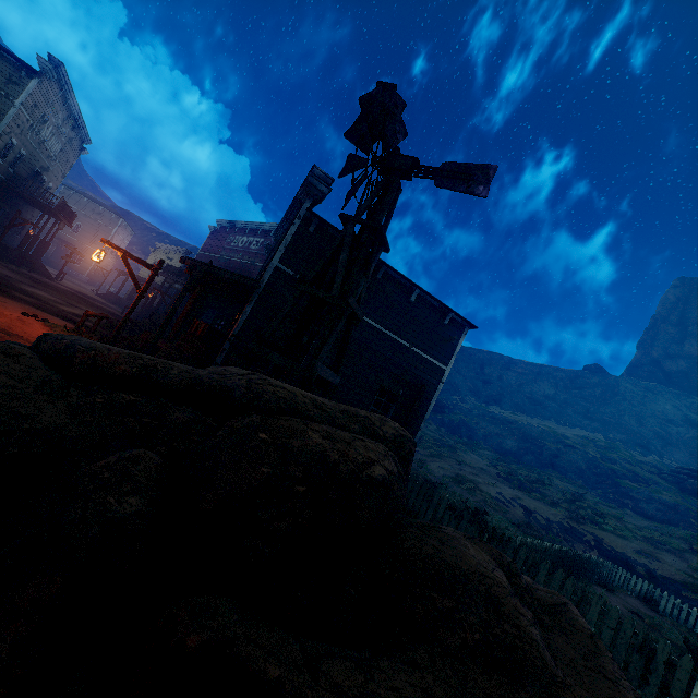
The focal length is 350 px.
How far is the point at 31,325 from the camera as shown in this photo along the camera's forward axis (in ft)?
31.8

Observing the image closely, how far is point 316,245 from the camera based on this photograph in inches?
473

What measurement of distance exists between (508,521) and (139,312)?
32.1 m

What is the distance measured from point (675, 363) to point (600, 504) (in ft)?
193

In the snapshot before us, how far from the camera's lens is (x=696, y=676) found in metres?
4.96

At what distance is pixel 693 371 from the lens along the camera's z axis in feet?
222

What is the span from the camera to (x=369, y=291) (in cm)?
1280

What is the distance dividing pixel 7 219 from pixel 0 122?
9.82 m

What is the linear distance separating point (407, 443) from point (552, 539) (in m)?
26.3

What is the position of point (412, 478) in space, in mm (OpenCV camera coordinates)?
(1922, 3894, 10516)

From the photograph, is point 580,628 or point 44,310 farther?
point 44,310

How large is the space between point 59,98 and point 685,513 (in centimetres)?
6114

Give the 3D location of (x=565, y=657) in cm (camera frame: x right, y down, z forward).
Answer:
(102, 146, 165)

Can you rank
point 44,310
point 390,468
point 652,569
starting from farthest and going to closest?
1. point 652,569
2. point 44,310
3. point 390,468

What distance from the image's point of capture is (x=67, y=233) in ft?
164

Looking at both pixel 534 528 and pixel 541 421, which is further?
pixel 541 421

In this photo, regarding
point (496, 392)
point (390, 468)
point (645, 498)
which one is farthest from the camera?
point (496, 392)

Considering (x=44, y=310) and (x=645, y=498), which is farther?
(x=645, y=498)

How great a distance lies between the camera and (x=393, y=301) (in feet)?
43.2

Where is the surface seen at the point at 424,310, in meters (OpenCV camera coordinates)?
(2.97, -1.52, 13.69)

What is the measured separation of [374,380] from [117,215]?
186 feet

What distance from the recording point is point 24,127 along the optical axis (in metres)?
22.8

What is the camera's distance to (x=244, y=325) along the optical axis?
11273 millimetres
